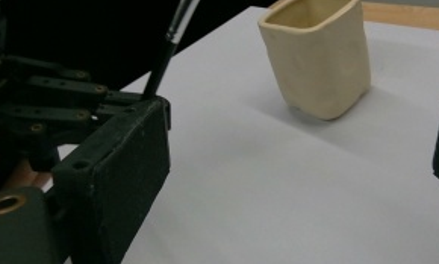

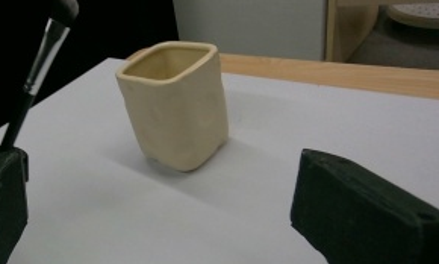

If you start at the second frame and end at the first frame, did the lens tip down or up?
down

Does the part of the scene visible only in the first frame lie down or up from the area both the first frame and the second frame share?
down

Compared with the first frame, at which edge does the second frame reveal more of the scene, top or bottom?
top

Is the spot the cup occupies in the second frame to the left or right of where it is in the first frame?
left

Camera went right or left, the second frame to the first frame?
left

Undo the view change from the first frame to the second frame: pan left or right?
left

